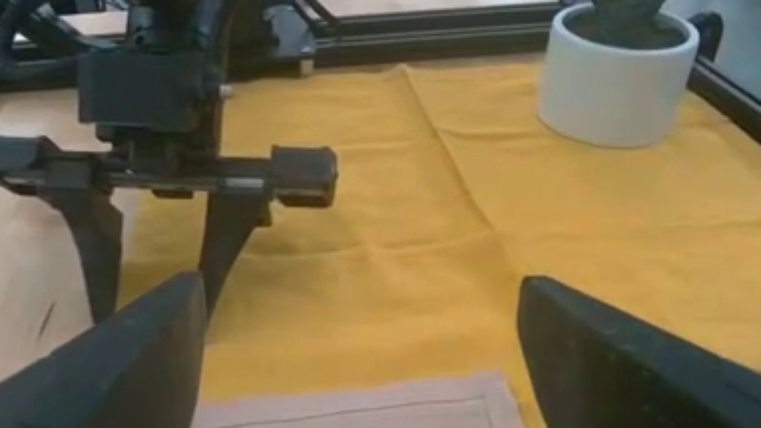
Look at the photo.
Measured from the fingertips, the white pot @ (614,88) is 39.6cm away.
